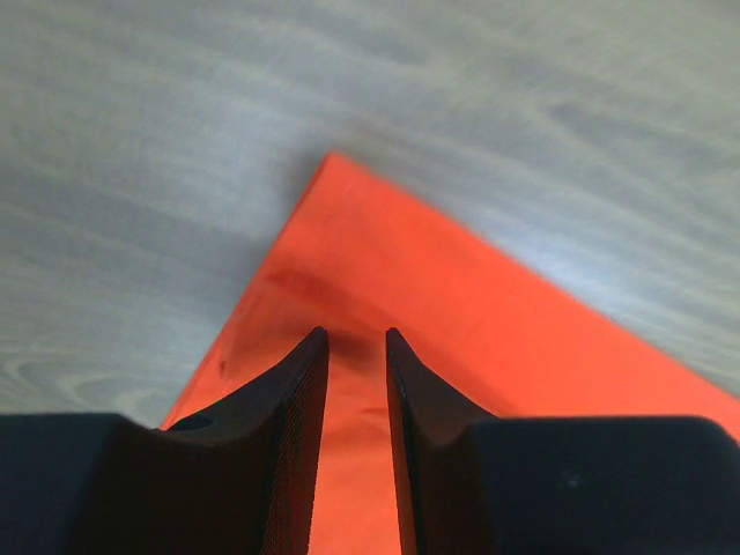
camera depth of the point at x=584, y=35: 0.172 m
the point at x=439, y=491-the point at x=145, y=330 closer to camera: The point at x=439, y=491
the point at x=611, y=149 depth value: 0.183 m
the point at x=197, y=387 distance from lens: 0.183 m
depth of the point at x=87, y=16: 0.151 m
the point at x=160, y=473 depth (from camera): 0.043 m
